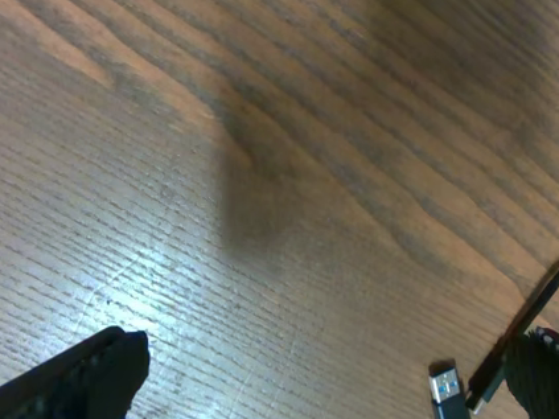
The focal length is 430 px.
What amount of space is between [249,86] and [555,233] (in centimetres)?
15.1

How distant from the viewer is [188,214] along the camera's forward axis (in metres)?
0.176

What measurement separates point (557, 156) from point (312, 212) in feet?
0.373

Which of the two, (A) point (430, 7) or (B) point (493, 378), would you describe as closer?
(A) point (430, 7)

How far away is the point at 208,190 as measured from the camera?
0.575 feet

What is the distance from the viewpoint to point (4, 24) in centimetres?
16.5

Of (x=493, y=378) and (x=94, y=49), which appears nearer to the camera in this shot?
(x=94, y=49)

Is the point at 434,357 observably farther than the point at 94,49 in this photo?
Yes

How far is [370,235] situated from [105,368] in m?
0.120

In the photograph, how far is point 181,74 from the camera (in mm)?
169

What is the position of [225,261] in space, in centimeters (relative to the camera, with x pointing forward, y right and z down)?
(17.9, -2.1, 2.1)

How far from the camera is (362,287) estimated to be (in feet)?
0.600

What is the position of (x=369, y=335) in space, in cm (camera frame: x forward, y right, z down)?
(18.6, 4.0, 5.5)

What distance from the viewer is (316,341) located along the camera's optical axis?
0.185 meters

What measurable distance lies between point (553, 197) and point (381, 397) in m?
0.120

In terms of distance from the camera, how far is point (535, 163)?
0.179 metres

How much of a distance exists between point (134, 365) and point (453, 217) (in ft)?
0.456

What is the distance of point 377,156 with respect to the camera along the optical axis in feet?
0.578

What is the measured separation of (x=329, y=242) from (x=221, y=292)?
0.049 m

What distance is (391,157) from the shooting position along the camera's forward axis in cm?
17.7

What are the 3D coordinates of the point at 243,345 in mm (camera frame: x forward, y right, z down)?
(184, -14, 57)
